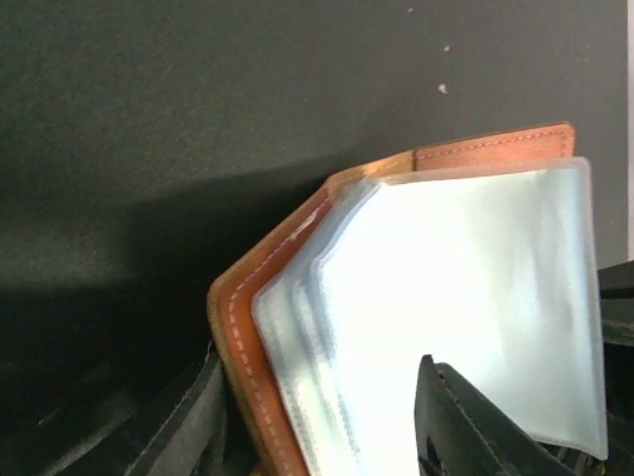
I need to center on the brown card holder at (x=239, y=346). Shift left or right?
Left.
